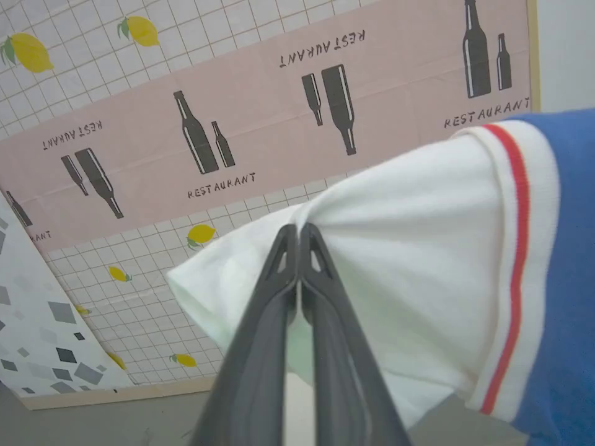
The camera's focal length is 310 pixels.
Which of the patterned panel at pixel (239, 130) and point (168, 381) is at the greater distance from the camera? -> Point (168, 381) sits farther back.
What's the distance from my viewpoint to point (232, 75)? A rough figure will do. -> 592 mm from the camera.
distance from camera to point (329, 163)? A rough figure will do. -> It's about 659 mm away.
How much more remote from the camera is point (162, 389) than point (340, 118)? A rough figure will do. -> 376 mm farther.
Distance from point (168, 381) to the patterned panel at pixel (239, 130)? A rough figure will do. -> Looks like 848 mm.
